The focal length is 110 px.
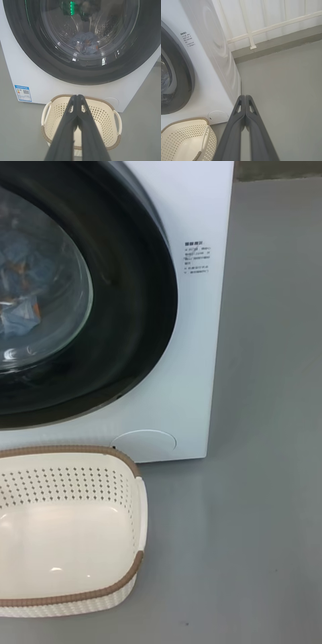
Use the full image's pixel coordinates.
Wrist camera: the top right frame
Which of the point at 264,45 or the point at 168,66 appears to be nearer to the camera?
the point at 168,66

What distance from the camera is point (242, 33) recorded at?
102.1 centimetres

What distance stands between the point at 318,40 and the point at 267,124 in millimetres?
917

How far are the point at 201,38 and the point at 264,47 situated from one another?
0.81m

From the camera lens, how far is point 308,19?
3.418 feet

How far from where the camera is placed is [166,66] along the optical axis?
0.36 meters

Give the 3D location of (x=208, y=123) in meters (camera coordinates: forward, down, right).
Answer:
(0.468, 0.187, -0.143)

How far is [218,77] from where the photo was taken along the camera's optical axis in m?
0.42

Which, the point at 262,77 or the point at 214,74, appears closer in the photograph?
the point at 214,74

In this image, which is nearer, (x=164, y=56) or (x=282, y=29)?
(x=164, y=56)

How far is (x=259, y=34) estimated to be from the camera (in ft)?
3.62

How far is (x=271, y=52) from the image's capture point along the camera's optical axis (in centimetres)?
103.8

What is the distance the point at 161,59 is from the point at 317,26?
1313mm

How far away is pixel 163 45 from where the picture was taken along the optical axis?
30.9 cm

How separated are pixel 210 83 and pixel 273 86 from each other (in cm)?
42.5

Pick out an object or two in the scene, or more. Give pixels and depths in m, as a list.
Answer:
- white railing (278, 25): 0.987 m

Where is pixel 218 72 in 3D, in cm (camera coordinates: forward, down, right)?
(42.3, -2.9, -9.3)

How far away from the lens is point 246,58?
1060mm
